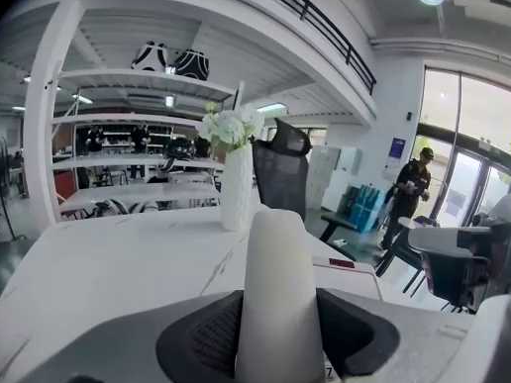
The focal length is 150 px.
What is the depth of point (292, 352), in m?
0.08
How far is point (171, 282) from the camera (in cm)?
18.0
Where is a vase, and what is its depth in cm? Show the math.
Pixel: (236, 194)
Edge pixels: (233, 231), (240, 148)
Apparent span = sqrt((240 - 233)^2 + (231 - 148)^2) = 83 px
True span: about 18.2 cm
Depth = focal length * true span / apparent span = 150 * 18.2 / 83 = 32.9 cm
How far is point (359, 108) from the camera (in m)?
2.41
